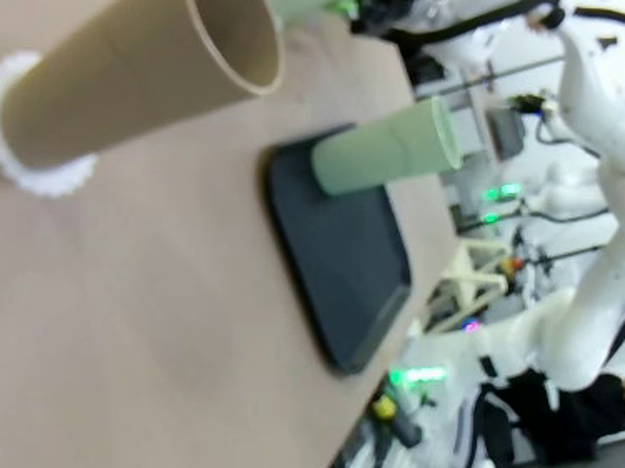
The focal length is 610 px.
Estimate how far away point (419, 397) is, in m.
1.191
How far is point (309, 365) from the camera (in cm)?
59.9
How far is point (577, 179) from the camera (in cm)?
280.1
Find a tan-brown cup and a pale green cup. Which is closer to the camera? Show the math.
Tan-brown cup: at (187, 45), depth ≈ 24.6 cm
Pale green cup: at (409, 142), depth ≈ 64.3 cm
Compare the depths: 24.6 < 64.3
Answer: tan-brown cup
